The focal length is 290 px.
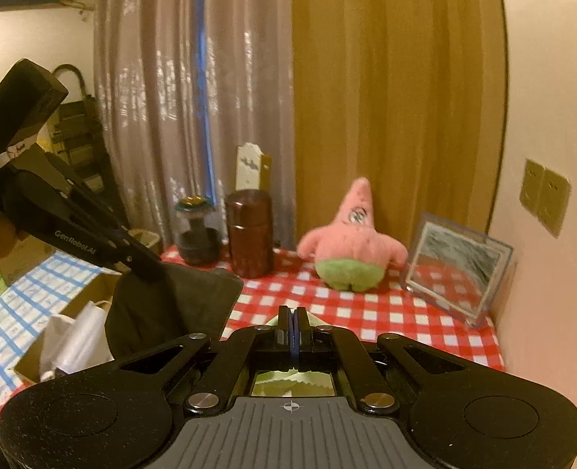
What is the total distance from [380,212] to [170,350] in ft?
2.252

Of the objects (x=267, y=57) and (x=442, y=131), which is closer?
(x=442, y=131)

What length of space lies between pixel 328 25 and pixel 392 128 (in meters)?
0.280

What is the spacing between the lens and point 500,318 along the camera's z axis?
0.482 m

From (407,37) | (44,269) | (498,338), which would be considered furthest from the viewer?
(44,269)

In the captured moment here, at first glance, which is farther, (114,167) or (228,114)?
(114,167)

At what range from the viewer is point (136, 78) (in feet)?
5.347

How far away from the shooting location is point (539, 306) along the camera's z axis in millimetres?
340

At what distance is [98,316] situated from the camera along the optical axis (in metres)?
0.463

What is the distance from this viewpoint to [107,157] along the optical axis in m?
2.040

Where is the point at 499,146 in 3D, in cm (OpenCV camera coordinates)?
(48.5, -20.6, 54.2)

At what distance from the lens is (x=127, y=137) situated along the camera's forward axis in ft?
6.153

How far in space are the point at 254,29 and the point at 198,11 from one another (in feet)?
1.361

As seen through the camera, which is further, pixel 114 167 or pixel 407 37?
pixel 114 167

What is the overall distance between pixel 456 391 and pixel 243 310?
1.916ft

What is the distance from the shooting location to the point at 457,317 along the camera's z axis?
1.731 feet

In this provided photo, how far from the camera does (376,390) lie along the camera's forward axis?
0.190 ft

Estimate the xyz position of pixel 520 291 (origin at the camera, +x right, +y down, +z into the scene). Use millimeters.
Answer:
(423, 100, 419)

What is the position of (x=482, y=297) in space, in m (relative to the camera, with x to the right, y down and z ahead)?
(0.376, 0.119, 0.483)

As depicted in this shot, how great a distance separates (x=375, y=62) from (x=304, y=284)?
1.739 feet

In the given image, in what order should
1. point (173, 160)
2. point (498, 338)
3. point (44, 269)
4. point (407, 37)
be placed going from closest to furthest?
point (498, 338), point (407, 37), point (44, 269), point (173, 160)

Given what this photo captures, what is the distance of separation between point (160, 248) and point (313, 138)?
5.808 ft

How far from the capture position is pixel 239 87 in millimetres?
1513
